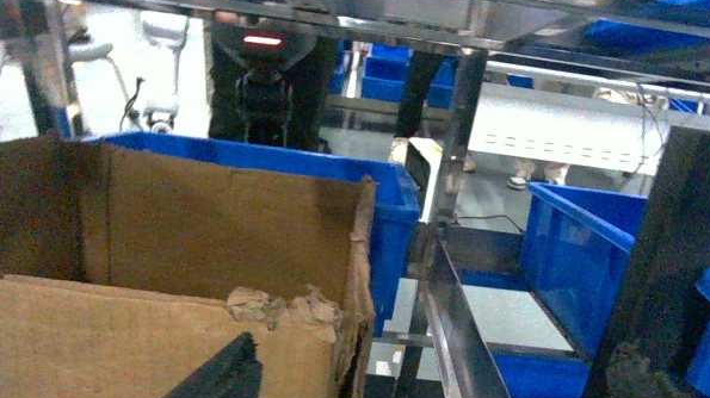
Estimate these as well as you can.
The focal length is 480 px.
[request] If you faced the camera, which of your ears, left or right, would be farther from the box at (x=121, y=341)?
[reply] left
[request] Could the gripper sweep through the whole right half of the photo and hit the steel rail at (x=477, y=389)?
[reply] yes
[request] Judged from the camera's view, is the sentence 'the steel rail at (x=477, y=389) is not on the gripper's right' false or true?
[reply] false
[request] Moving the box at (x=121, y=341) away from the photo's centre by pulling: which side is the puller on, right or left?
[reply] left
